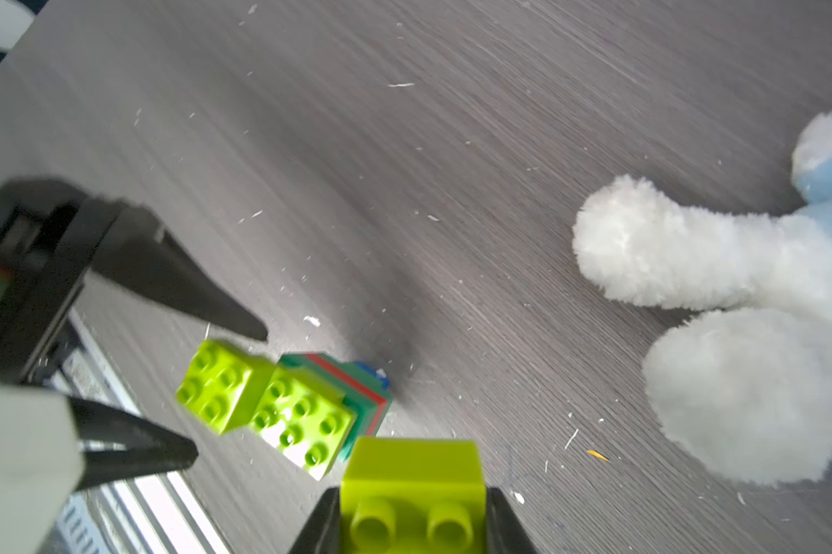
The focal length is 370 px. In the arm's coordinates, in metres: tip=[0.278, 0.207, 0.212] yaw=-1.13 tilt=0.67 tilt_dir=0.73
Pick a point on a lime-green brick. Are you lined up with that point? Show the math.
Lime-green brick: at (304, 421)
Going straight down, the gripper lands at: (421, 505)
Error right in the picture ≈ -0.077 m
Error up in the picture ≈ 0.006 m
Picture right, in the arm's axes = (cos(yaw), sin(yaw)) = (cos(-1.13), sin(-1.13)) = (0.427, -0.904)
Picture up, in the arm's axes = (-sin(yaw), cos(yaw)) = (0.904, 0.427)
Move = error right · picture right + error up · picture up = -0.077 · (0.427, -0.904) + 0.006 · (0.904, 0.427) = (-0.027, 0.072) m
Target = tip + move = (0.278, 0.207) + (-0.027, 0.072) = (0.251, 0.279) m
Length of the move = √((-0.027)² + 0.072²) = 0.077 m
Lined up (within 0.02 m)? 0.077 ≥ 0.02, so no
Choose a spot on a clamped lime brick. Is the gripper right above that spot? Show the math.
Clamped lime brick: at (227, 378)
Going straight down, the gripper lands at: (421, 505)
Error right in the picture ≈ -0.108 m
Error up in the picture ≈ 0.027 m
Picture right, in the arm's axes = (cos(yaw), sin(yaw)) = (cos(-1.13), sin(-1.13)) = (0.427, -0.904)
Picture up, in the arm's axes = (-sin(yaw), cos(yaw)) = (0.904, 0.427)
Move = error right · picture right + error up · picture up = -0.108 · (0.427, -0.904) + 0.027 · (0.904, 0.427) = (-0.022, 0.109) m
Target = tip + move = (0.278, 0.207) + (-0.022, 0.109) = (0.256, 0.316) m
Length of the move = √((-0.022)² + 0.109²) = 0.111 m
Lined up (within 0.02 m)? 0.111 ≥ 0.02, so no
